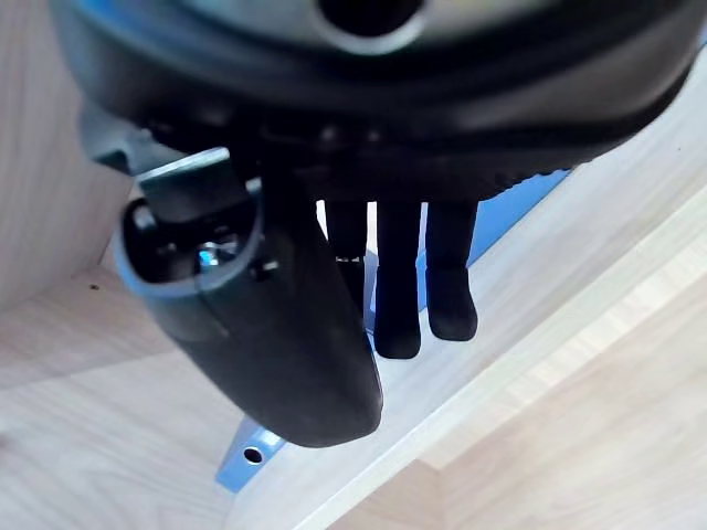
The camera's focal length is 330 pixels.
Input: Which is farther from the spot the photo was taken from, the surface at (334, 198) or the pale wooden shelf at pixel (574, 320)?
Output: the pale wooden shelf at pixel (574, 320)
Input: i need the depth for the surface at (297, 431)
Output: around 8.0 cm
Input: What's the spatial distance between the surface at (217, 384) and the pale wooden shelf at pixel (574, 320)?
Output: around 15.4 cm
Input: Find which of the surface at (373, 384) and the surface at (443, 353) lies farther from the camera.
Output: the surface at (443, 353)
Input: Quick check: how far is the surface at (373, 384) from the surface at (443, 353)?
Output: around 14.4 cm
